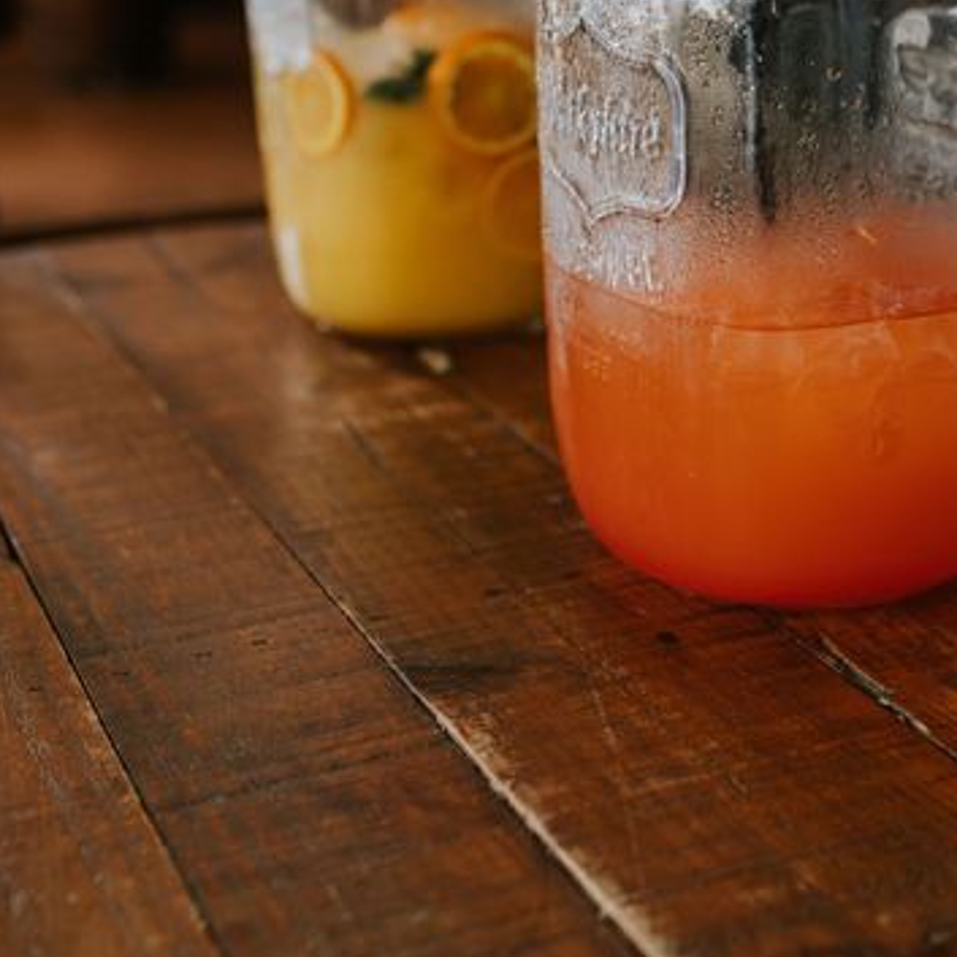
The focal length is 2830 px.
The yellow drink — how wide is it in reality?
approximately 14.0 centimetres
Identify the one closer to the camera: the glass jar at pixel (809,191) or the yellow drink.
the glass jar
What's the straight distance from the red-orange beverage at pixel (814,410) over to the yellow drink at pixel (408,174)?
approximately 34.9 centimetres
